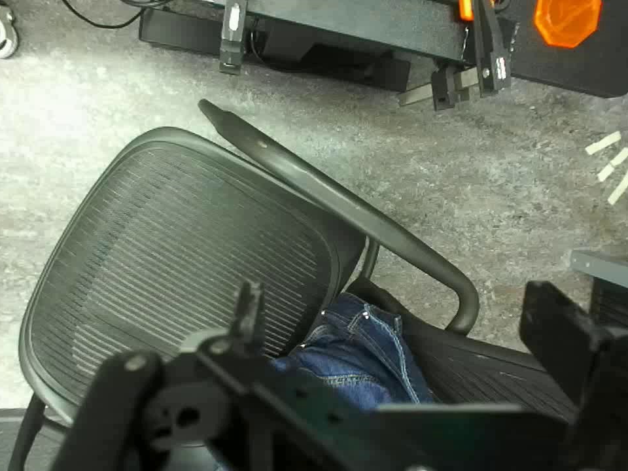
(1) Can you tell me which is farther away, the spot at 80,411 or the jacket @ 362,347?
Solution: the jacket @ 362,347
(2) Estimate the distance between the camera and the chair armrest @ 348,203.
Solution: 54.5 cm
(3) What's the depth to the spot at 415,273?
Solution: 126.9 cm
(4) Tell me the distance from the viewpoint to the spot at 487,108.
Solution: 121.0 cm
(5) Along the viewing direction, how far away is the spot at 97,263?
Solution: 74.5 cm
(6) the depth at the spot at 199,27?
Solution: 103.7 cm
(7) How far is the spot at 8,358 from where the picture was taken?
Solution: 114.1 cm
